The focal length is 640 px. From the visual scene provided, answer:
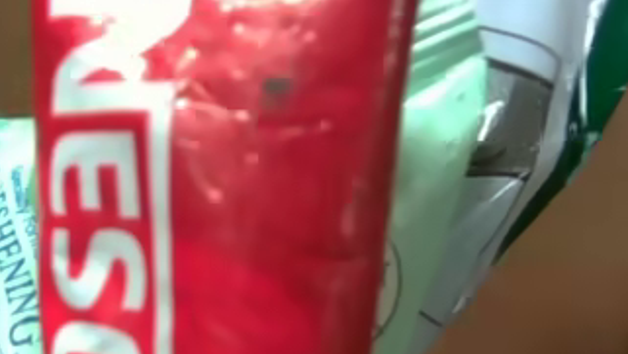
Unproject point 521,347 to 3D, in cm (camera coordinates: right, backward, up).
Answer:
(19.4, -63.3, -16.3)

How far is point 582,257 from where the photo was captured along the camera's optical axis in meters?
0.676

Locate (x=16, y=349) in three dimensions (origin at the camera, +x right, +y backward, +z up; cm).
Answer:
(-3.2, -6.4, -1.9)

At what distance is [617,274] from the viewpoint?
694 mm

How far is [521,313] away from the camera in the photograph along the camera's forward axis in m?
0.660

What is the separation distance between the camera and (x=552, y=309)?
67.2 centimetres

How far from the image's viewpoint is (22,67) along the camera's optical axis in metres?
0.520

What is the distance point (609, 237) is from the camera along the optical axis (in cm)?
65.5

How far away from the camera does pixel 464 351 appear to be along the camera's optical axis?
616 millimetres

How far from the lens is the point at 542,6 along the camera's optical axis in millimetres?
93

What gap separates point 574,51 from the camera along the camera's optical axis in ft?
0.320
